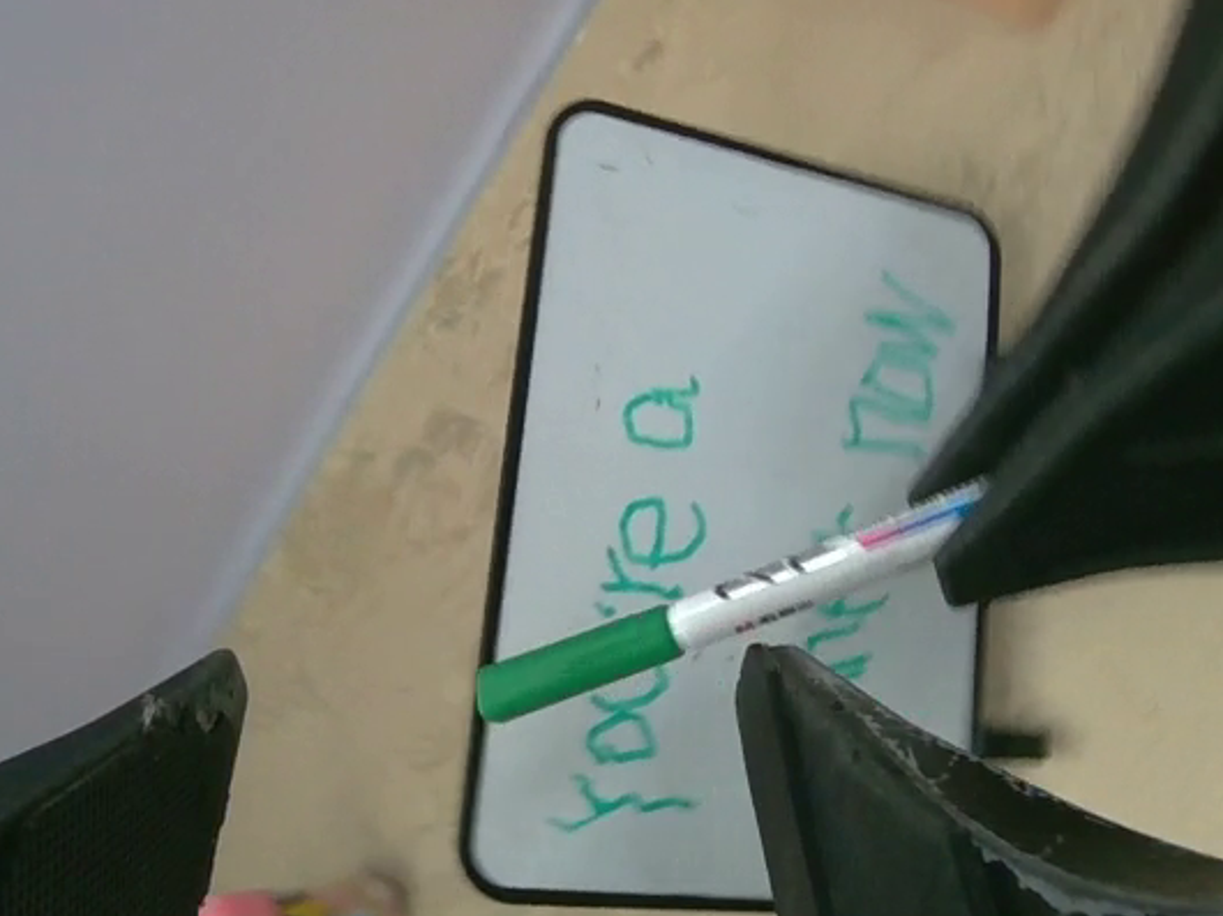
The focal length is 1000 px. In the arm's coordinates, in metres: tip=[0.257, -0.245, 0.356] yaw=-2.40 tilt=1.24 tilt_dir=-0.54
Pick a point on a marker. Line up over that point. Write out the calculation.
Marker: pixel (818, 575)
Going straight down, the gripper lands at: (1082, 754)
Gap right in the image ≈ 0.025 m (measured in the arm's xy plane; from this camera angle, the point appears left of the landing spot)
Gap up in the image ≈ 0.019 m
Image right, in the arm's axes = (cos(yaw), sin(yaw)) = (cos(-2.40), sin(-2.40)) = (-0.737, -0.675)
Image up, in the arm's axes = (-sin(yaw), cos(yaw)) = (0.675, -0.737)
Move = gap right * image right + gap up * image up = 0.025 * (-0.737, -0.675) + 0.019 * (0.675, -0.737) = (-0.006, -0.031) m
New position = tip + move = (0.257, -0.245) + (-0.006, -0.031) = (0.251, -0.276) m
Length of the move = sqrt((-0.006)^2 + (-0.031)^2) = 0.032 m
Lined up before the move (within 0.02 m)? 0.032 >= 0.02, so no
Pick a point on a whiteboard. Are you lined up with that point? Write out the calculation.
Whiteboard: pixel (762, 294)
Going straight down, the gripper lands at: (1082, 754)
Gap right in the image ≈ -0.064 m
Gap up in the image ≈ 0.175 m
Image right, in the arm's axes = (cos(yaw), sin(yaw)) = (cos(-2.40), sin(-2.40)) = (-0.737, -0.675)
Image up, in the arm's axes = (-sin(yaw), cos(yaw)) = (0.675, -0.737)
Move = gap right * image right + gap up * image up = -0.064 * (-0.737, -0.675) + 0.175 * (0.675, -0.737) = (0.165, -0.086) m
New position = tip + move = (0.257, -0.245) + (0.165, -0.086) = (0.422, -0.331) m
Length of the move = sqrt(0.165^2 + (-0.086)^2) = 0.186 m
Lined up (within 0.02 m)? 0.186 >= 0.02, so no
